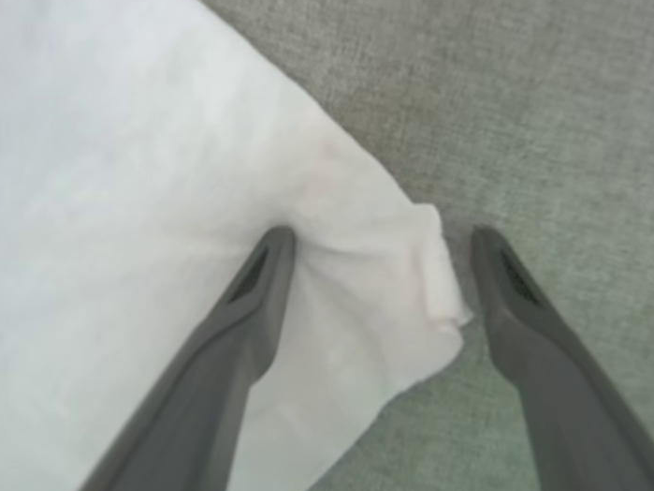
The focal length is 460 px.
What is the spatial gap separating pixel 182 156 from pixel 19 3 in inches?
2.03

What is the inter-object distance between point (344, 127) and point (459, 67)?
3.1 centimetres

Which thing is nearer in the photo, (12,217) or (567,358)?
(567,358)

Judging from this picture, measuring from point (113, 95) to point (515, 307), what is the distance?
0.10 m

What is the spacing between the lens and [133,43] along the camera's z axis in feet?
0.36

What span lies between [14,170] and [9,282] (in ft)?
0.09

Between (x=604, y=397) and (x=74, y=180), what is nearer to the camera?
(x=604, y=397)

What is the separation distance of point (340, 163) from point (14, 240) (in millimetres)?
83

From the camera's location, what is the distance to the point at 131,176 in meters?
0.12

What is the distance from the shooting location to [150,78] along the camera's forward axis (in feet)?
0.36

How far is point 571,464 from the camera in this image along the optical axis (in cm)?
6.0

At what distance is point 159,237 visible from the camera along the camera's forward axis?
0.390 ft

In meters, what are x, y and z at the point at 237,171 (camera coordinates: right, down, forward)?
(-0.022, -0.018, 0.113)

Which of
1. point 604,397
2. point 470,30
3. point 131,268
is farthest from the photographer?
point 131,268

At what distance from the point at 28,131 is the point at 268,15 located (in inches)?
2.54

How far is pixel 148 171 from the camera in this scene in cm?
11.4

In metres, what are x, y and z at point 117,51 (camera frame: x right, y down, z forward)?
(-0.049, -0.046, 0.110)

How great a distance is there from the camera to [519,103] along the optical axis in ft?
0.34

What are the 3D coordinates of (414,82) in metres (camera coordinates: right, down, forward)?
(0.021, -0.039, 0.105)

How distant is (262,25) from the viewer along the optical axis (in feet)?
0.34

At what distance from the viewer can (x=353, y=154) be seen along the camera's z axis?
10.9cm

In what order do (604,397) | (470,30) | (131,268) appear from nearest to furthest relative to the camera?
(604,397)
(470,30)
(131,268)
